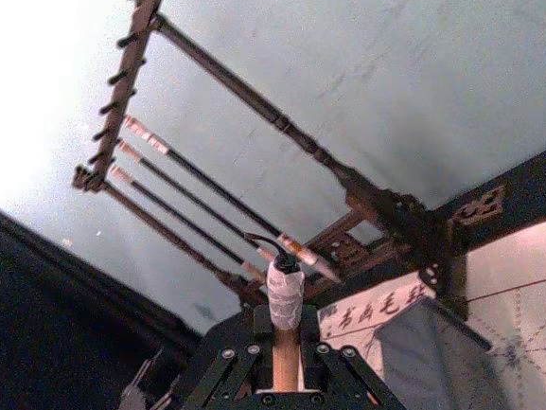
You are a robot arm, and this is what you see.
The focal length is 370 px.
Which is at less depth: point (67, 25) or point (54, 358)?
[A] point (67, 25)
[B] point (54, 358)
A
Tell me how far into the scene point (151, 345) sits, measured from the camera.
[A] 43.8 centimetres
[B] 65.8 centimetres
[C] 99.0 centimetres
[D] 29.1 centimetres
C
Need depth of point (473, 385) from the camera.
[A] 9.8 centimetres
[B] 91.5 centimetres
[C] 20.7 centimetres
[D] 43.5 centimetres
C
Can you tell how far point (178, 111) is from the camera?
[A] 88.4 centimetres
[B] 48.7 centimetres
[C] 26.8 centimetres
B
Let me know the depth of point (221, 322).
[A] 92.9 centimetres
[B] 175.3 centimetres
A
